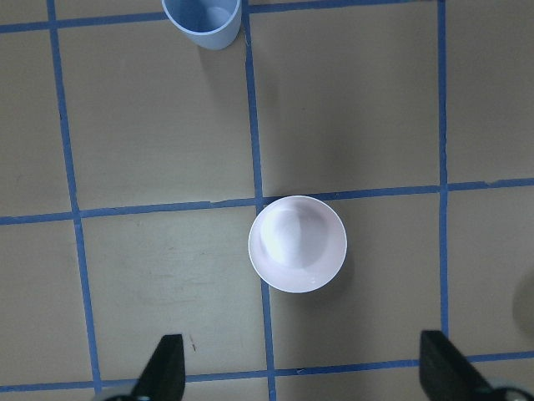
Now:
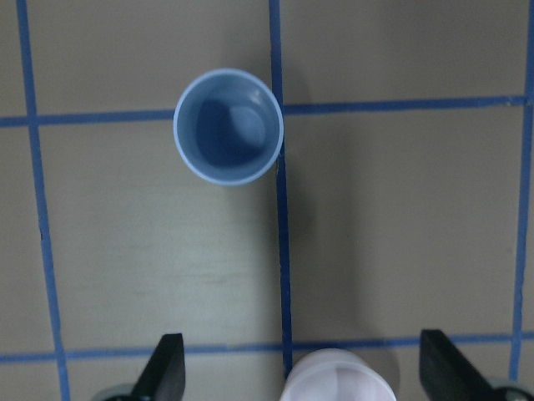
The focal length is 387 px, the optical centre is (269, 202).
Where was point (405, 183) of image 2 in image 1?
[346, 64]
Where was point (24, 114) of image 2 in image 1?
[46, 19]
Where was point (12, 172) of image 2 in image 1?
[37, 66]
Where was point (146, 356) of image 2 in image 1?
[146, 216]
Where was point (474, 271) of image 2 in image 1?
[405, 135]
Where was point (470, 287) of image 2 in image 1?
[403, 149]
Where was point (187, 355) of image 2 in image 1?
[179, 214]
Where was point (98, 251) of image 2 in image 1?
[105, 128]
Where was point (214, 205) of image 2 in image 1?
[197, 87]
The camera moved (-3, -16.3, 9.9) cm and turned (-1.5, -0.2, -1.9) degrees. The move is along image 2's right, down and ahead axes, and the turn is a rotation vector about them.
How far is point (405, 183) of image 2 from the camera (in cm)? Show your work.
In image 1: (346, 64)
Lens distortion: small
Corrected for the turn = (346, 64) rotated by (1.5, 0.2, 1.9) degrees = (353, 55)
Parallax in y = 55 - 183 = -128 px
Pixels from centre = 55 - 202 = -147 px
Depth = (focal length * move down - pixels from centre * move ahead) / parallax = (387 * (-16.3) - (-147) * 9.9) / (-128) = (-6308.1 - (-1455.3)) / (-128) = -4852.8 / (-128) = 37.9 cm
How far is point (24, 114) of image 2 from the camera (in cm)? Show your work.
In image 1: (46, 19)
Lens distortion: small
Corrected for the turn = (46, 19) rotated by (1.5, 0.2, 1.9) degrees = (51, -1)
Parallax in y = -1 - 114 = -115 px
Pixels from centre = -1 - 202 = -203 px
Depth = (focal length * move down - pixels from centre * move ahead) / parallax = (387 * (-16.3) - (-203) * 9.9) / (-115) = (-6308.1 - (-2009.7)) / (-115) = -4298.4 / (-115) = 37.4 cm
